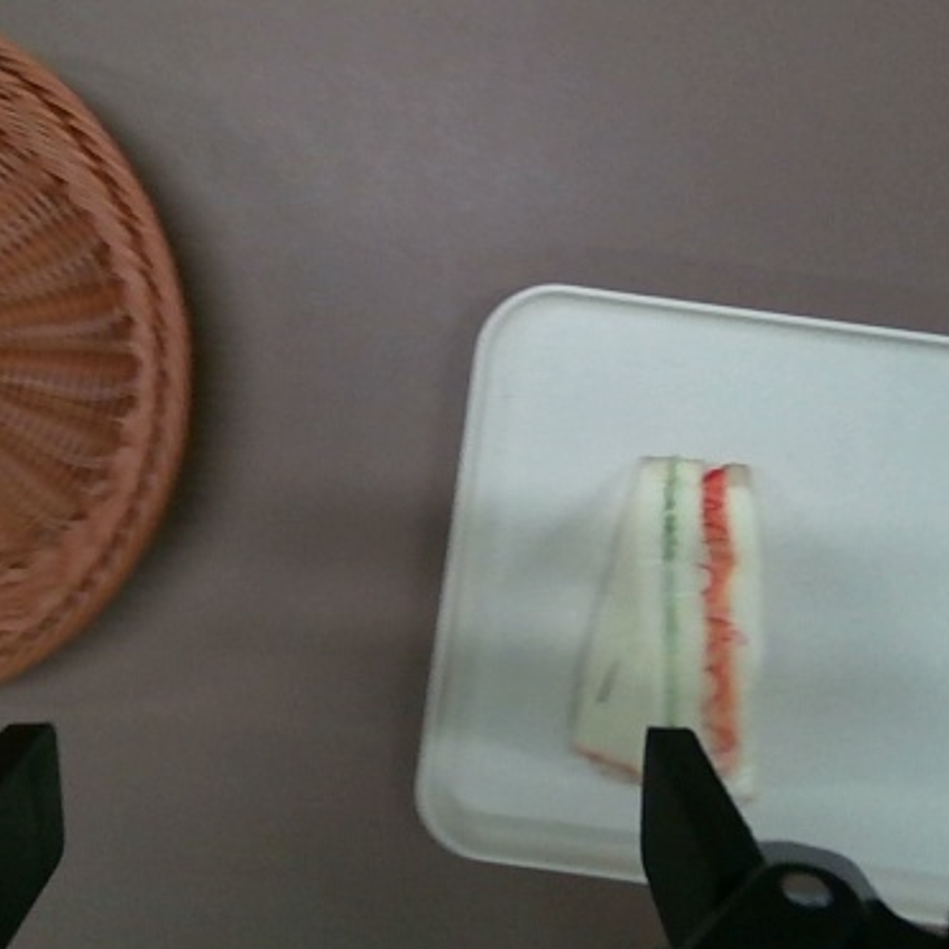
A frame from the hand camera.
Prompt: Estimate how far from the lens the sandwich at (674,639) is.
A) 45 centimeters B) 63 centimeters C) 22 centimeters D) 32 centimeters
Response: A) 45 centimeters

